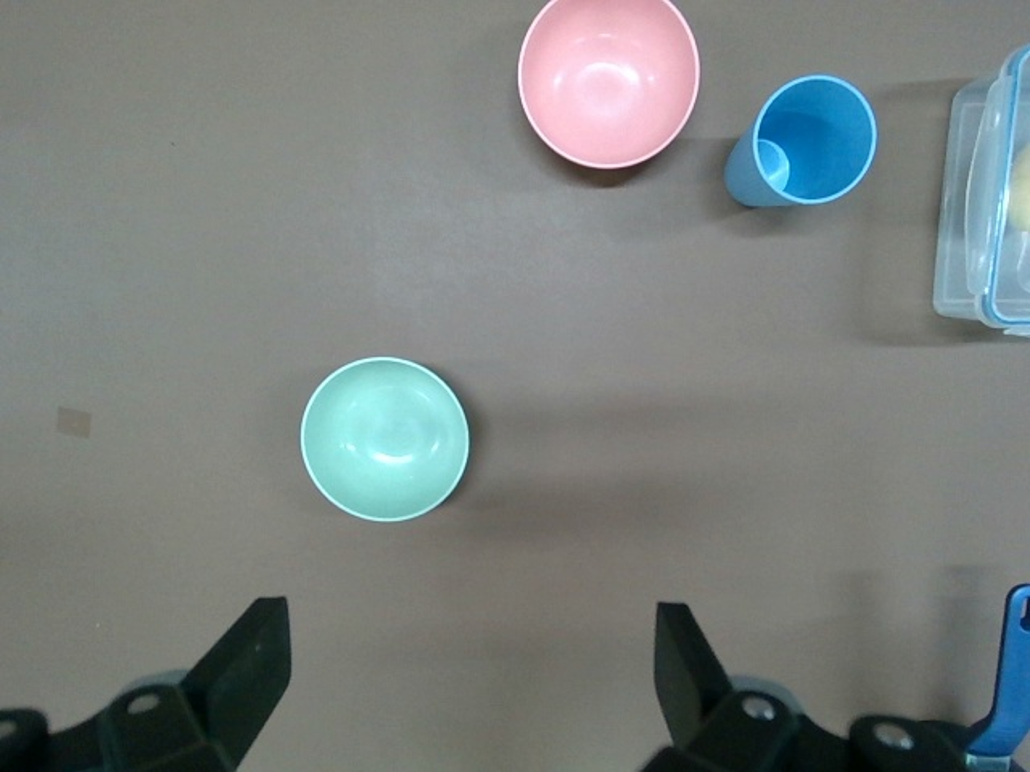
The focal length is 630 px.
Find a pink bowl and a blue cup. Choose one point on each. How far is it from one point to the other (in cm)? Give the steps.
Pink bowl: pixel (609, 68), depth: about 49.5 cm
Blue cup: pixel (807, 151), depth: about 48.6 cm
Offset in the image plane: about 17.0 cm
Depth offset = 49.5 - 48.6 = 0.9 cm
Distance = sqrt(offset in the image plane^2 + depth offset^2) = sqrt(17.0^2 + 0.9^2) = 17.0 cm
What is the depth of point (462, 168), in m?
0.522
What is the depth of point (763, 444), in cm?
54.9
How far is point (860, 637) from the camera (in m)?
0.571
